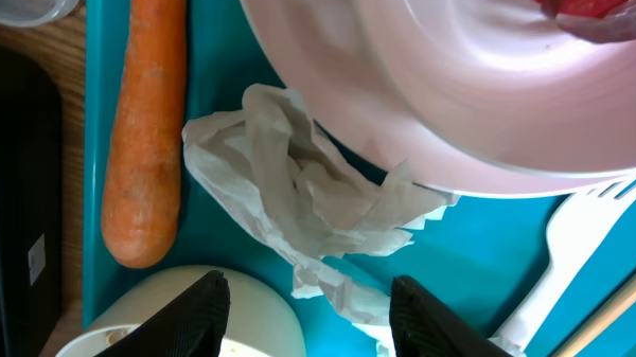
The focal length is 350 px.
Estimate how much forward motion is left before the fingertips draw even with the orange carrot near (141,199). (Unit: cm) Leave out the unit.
3.7
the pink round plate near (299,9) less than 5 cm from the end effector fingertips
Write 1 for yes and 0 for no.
0
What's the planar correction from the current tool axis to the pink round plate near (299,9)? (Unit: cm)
0.3 left, then 7.0 up
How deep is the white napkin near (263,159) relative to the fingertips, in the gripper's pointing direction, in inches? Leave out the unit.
0.9
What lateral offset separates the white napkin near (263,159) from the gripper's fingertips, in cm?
1.3 left
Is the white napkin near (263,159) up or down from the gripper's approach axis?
up
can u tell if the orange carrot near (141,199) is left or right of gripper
left
